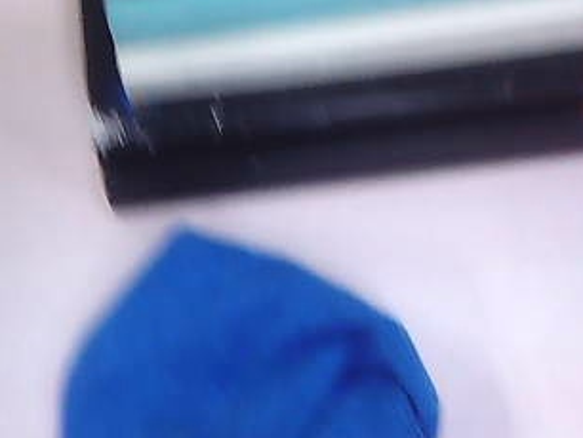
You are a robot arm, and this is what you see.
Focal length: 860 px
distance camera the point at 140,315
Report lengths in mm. Its depth is about 387 mm.
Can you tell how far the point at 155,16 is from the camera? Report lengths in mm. It's roughly 356 mm from the lens.
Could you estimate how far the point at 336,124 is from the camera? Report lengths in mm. I'd say 394 mm.
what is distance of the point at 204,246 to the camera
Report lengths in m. Roughly 0.398 m from the viewpoint.
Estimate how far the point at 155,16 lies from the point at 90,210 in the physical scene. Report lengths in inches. Best guess: 4.4 in.
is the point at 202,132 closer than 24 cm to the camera No
